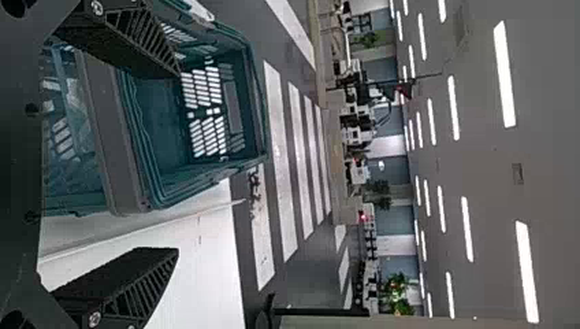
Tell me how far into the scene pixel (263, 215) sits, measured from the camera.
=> 2.824 m or so.
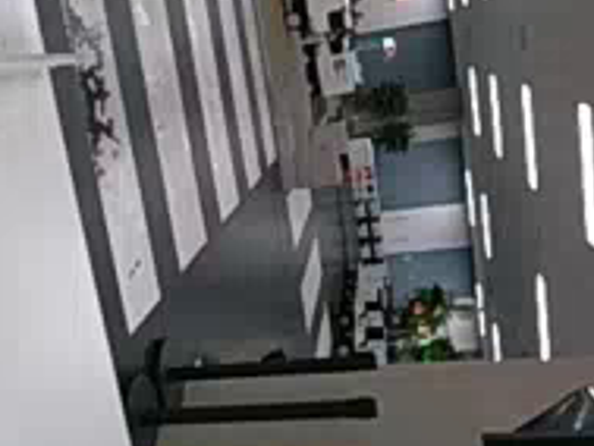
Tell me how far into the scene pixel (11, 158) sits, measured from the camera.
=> 0.509 m or so.
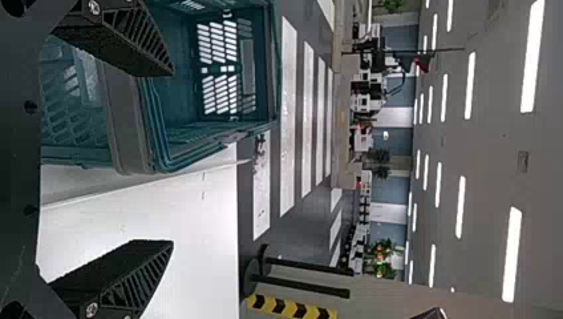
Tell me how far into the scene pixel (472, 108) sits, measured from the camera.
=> 5.413 m or so.
